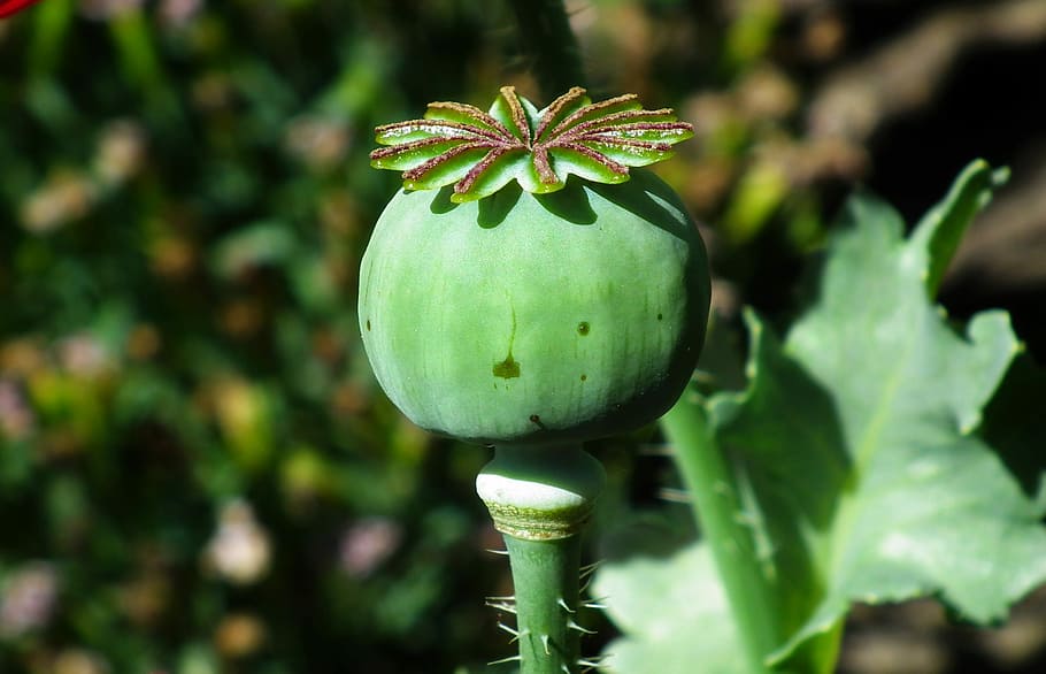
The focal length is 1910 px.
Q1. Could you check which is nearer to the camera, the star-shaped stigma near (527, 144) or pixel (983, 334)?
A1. star-shaped stigma near (527, 144)

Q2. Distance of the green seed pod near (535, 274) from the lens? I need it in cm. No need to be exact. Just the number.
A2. 22

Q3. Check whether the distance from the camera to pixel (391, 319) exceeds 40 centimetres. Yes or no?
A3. no

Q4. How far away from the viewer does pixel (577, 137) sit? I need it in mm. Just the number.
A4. 227

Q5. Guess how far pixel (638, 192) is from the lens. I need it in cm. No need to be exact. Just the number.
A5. 23

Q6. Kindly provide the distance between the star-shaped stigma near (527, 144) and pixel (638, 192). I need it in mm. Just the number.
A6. 15

